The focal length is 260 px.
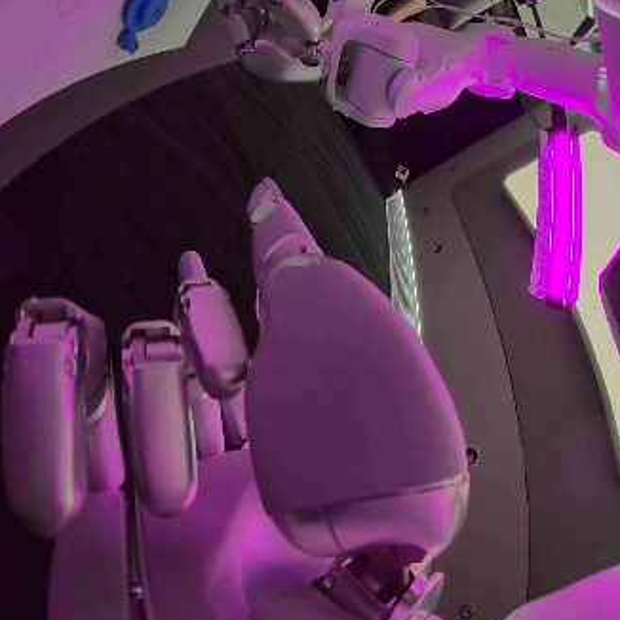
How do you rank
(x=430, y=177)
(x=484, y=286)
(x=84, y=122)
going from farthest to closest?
(x=430, y=177)
(x=484, y=286)
(x=84, y=122)

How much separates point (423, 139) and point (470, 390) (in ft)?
7.271

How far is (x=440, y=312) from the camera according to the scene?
1.690 meters

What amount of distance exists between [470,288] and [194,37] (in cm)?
187.9

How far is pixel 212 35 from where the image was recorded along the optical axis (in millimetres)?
351

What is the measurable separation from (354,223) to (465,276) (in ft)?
2.854

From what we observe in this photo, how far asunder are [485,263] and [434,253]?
454mm

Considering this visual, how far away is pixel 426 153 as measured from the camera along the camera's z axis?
2560 millimetres

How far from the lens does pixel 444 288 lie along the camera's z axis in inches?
69.92

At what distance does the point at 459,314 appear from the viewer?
158.8 centimetres

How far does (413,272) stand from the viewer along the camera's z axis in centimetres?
204.7

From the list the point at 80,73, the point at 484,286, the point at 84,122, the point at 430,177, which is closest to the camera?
the point at 80,73

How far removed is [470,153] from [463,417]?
2.317 meters

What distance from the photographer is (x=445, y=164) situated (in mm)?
2548

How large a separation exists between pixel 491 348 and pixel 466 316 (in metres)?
0.261

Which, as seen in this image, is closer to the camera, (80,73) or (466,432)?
(80,73)

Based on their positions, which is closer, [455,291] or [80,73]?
[80,73]

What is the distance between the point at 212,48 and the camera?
1.304 feet

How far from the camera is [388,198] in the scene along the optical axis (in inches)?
111.30

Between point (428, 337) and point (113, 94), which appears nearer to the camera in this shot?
point (113, 94)

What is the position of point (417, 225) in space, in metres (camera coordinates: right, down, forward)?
(1.048, -0.634, 2.333)

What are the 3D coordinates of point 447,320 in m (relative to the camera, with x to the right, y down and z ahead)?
(0.932, 0.060, 1.620)

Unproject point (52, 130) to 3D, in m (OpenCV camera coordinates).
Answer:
(-0.291, -0.170, 0.166)
